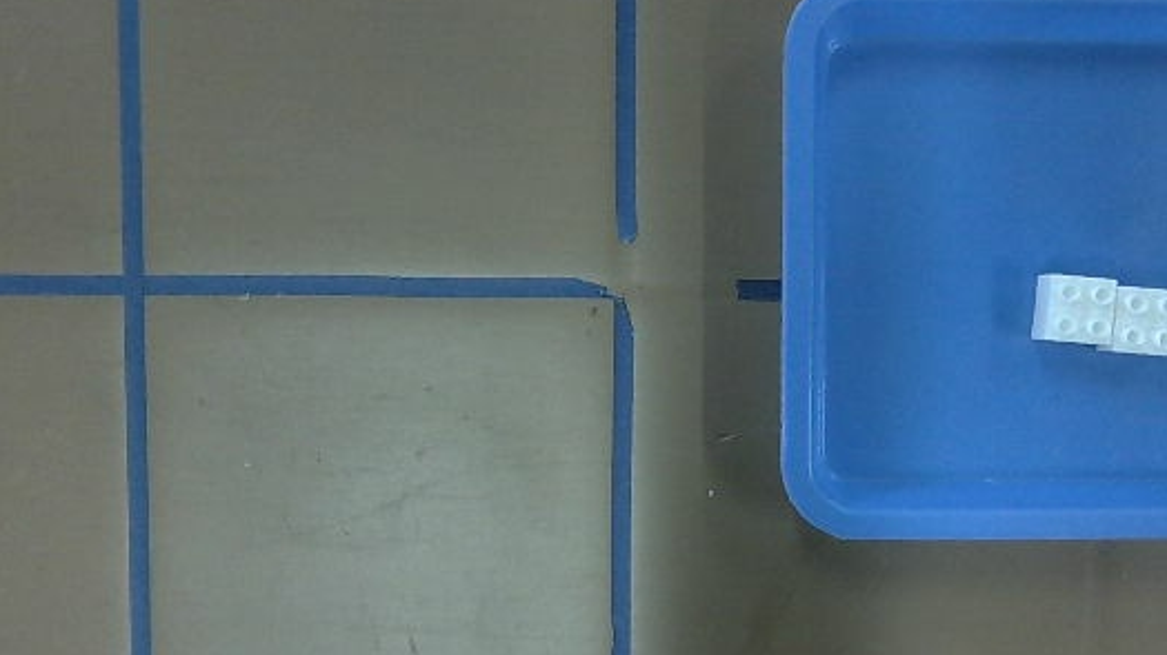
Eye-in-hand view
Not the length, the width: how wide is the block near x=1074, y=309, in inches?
1.4

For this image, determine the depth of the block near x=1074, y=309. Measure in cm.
49.5

